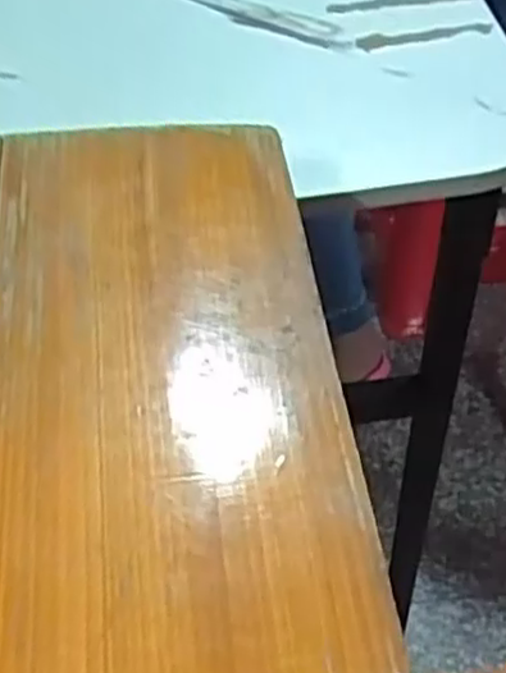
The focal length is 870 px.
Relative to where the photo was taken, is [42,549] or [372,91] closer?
[42,549]

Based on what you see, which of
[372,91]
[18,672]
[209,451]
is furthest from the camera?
[372,91]

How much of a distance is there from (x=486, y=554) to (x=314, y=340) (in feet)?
2.797

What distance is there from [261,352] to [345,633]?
5.15 inches

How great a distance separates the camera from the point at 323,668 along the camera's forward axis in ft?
0.879

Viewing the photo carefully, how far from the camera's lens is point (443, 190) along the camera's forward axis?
1.681 feet

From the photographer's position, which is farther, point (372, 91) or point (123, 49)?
point (123, 49)

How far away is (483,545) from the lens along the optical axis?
1.132 metres

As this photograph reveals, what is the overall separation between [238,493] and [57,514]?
0.217 ft

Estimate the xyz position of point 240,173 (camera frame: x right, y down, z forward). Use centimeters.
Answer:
(-0.6, -7.9, 44.5)

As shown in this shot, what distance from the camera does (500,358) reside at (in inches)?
53.04

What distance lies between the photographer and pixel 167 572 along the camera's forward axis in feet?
0.959

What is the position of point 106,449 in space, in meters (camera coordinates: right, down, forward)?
(-0.055, 0.044, 0.329)

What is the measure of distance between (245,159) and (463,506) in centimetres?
85.2

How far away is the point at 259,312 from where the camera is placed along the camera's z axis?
38.2 centimetres

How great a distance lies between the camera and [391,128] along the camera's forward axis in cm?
70.3

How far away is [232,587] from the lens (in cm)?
28.8

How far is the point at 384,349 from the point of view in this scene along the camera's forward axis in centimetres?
129.7

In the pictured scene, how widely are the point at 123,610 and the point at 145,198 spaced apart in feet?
0.694

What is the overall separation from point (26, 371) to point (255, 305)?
0.101m

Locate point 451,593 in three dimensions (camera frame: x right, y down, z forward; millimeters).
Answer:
(257, 332, 1080)

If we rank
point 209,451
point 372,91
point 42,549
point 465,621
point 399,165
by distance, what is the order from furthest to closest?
1. point 465,621
2. point 399,165
3. point 372,91
4. point 209,451
5. point 42,549

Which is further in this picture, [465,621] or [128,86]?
[465,621]
